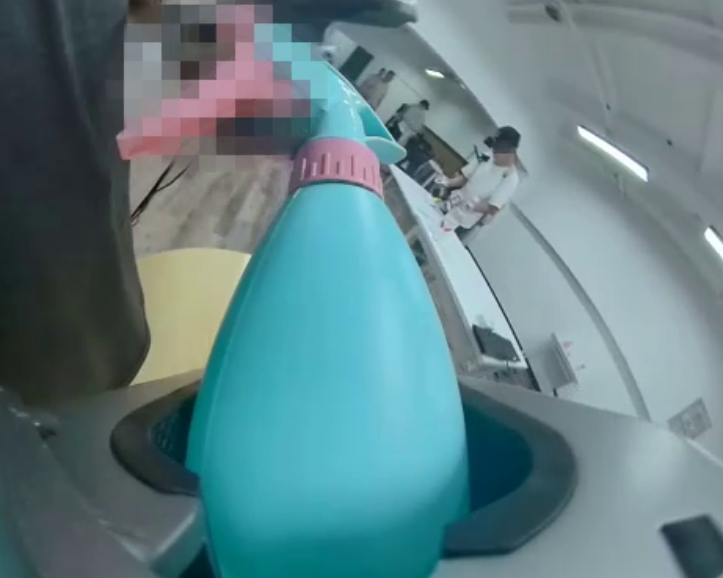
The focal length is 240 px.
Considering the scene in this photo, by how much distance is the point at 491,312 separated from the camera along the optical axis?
1310mm

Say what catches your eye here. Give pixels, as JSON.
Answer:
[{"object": "teal spray bottle", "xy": [322, 325]}]

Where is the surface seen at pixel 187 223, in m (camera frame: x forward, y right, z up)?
(1.248, -1.114, 0.395)

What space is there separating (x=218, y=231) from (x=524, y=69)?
512.6 cm

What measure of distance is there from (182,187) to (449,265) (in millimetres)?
1866

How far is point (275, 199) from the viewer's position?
77.23 inches

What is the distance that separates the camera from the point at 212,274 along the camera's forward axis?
1.396 feet

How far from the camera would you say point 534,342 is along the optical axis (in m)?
3.762

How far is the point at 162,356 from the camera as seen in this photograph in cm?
29.7

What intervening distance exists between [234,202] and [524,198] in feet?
17.864

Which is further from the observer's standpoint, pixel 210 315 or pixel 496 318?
pixel 496 318

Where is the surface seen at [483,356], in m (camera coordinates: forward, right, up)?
(0.924, 0.493, -0.280)

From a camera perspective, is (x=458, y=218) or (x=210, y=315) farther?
(x=458, y=218)

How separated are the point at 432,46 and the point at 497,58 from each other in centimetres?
114.9

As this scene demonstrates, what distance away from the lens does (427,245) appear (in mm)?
1341

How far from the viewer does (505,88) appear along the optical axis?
2945 mm

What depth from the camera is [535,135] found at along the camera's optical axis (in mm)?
3609

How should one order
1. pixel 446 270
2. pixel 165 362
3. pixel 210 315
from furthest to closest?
pixel 446 270 → pixel 210 315 → pixel 165 362
